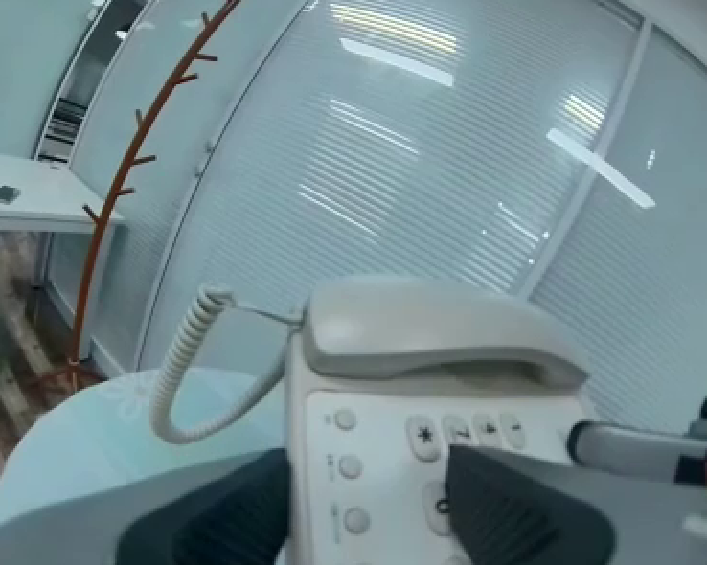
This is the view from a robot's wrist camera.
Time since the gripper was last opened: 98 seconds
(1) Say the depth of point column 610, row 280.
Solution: 648 mm
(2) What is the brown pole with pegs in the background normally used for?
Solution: It looks like a coat stand, which is normally used for hanging coats and hats.
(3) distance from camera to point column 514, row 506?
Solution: 56 mm
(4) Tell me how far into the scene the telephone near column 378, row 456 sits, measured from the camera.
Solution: 92 mm
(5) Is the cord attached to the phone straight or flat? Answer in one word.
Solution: Coiled.
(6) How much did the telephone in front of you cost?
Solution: I can't tell the telephone's price from the photo.
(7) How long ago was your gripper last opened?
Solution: 98 seconds ago
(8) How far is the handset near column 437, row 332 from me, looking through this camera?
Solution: 111 mm
